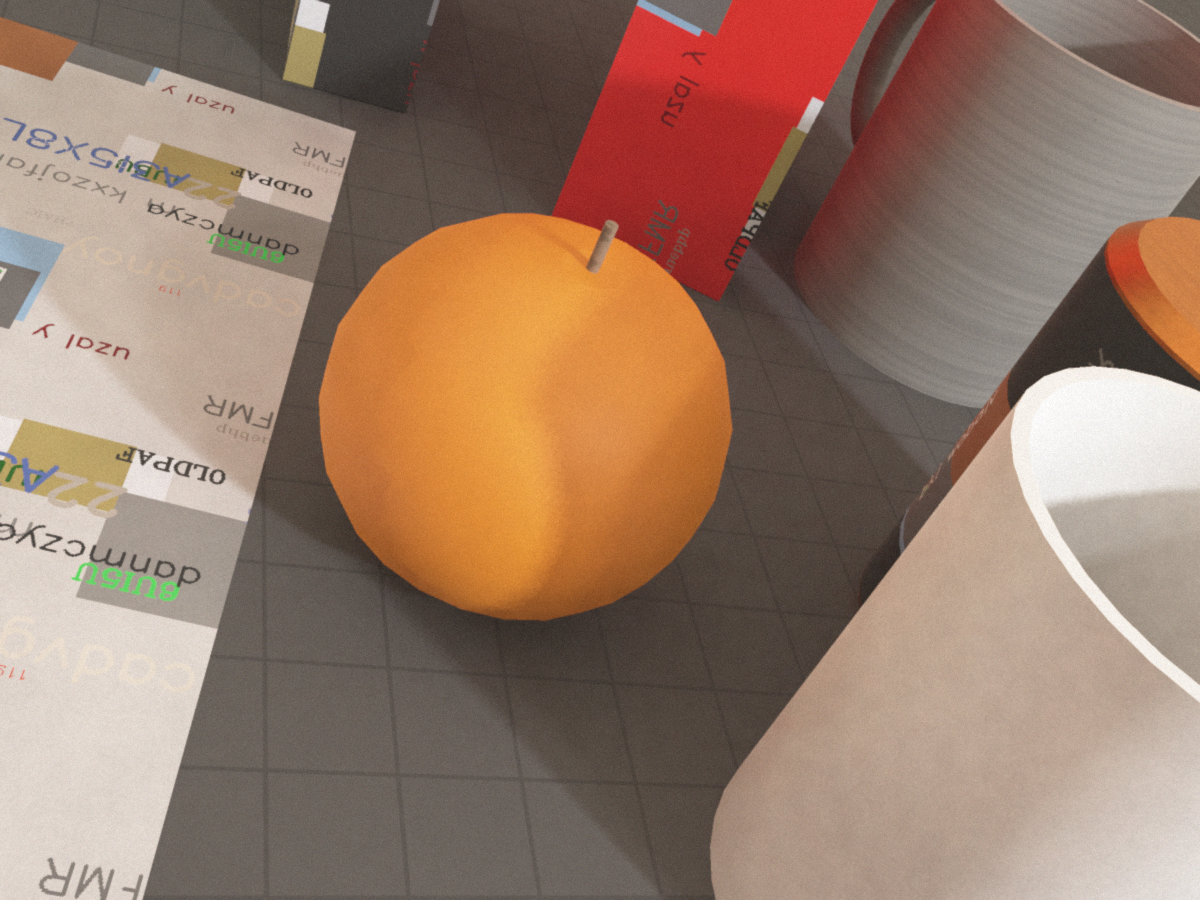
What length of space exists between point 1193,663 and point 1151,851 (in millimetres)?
78

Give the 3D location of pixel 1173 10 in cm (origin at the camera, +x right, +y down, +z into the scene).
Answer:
(37.9, -29.1, 86.5)

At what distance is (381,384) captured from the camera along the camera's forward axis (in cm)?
23.2

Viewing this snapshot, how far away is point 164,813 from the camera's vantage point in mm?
218

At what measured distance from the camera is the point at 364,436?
23.5 cm

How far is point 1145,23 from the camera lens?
403 mm

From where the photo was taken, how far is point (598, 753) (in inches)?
10.20

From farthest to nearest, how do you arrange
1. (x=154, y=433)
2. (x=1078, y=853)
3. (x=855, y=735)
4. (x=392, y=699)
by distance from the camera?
1. (x=154, y=433)
2. (x=392, y=699)
3. (x=855, y=735)
4. (x=1078, y=853)

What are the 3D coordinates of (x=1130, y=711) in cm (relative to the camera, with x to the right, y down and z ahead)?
(6.8, 3.4, 16.8)

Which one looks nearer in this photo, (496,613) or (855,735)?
(855,735)

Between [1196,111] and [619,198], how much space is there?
157 millimetres

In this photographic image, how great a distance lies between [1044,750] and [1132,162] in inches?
8.76

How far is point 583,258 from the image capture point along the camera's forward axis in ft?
0.797

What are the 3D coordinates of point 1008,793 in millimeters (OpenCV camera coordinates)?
(57, 48, 184)

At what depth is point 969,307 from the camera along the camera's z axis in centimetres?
38.1

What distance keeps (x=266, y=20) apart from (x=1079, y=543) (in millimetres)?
307

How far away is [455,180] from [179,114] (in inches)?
3.15

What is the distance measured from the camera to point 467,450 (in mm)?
225

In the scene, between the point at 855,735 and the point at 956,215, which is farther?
the point at 956,215

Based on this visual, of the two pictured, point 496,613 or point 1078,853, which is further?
point 496,613

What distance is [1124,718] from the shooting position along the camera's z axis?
0.169 metres

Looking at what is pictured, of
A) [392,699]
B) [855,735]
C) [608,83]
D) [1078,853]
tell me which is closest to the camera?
[1078,853]

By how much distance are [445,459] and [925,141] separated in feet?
0.676
